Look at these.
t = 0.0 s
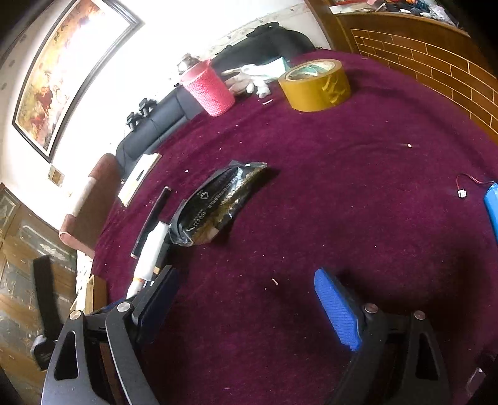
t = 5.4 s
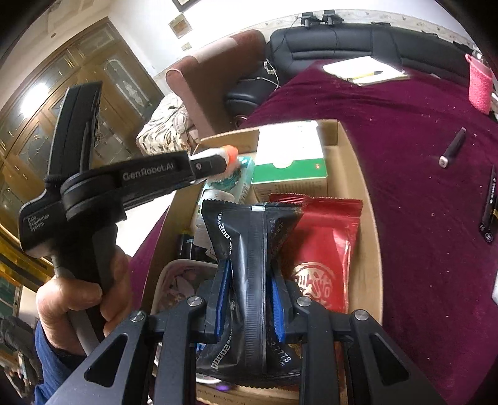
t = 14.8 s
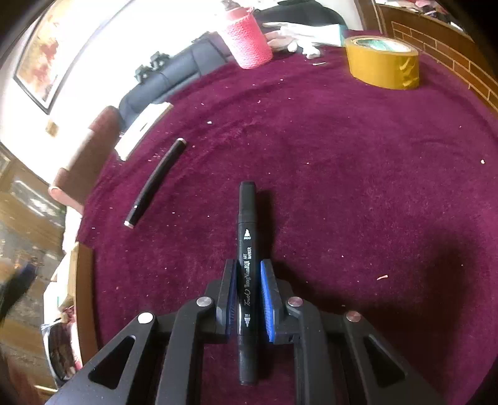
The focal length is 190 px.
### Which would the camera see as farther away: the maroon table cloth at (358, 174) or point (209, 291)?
Ranking the maroon table cloth at (358, 174) and point (209, 291) by depth, the farther comes out as the maroon table cloth at (358, 174).

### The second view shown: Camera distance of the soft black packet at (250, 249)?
The soft black packet at (250, 249) has a depth from the camera of 10.1 centimetres.

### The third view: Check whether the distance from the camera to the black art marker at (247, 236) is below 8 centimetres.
no

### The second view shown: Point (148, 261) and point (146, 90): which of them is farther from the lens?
Of point (148, 261) and point (146, 90), the more remote from the camera is point (146, 90).

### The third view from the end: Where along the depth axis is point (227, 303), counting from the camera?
The distance between the lens and point (227, 303) is 16.2 centimetres.

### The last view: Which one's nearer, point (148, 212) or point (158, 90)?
Of point (158, 90) and point (148, 212), the one nearer the lens is point (148, 212).

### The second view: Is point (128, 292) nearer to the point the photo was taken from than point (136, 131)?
yes

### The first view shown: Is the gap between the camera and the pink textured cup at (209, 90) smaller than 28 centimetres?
no

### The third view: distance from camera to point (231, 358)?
The range from the camera to point (231, 358) is 10.6 centimetres.

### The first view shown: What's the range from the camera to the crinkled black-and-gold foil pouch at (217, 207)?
The range from the camera to the crinkled black-and-gold foil pouch at (217, 207) is 20.2 centimetres.

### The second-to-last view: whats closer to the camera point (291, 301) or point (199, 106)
Between point (291, 301) and point (199, 106), the one more in the foreground is point (291, 301).

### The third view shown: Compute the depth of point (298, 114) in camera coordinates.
The picture puts point (298, 114) at a depth of 18.6 centimetres.

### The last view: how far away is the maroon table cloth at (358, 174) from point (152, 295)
The straight-line distance between point (152, 295) and the maroon table cloth at (358, 174) is 21.4 centimetres.

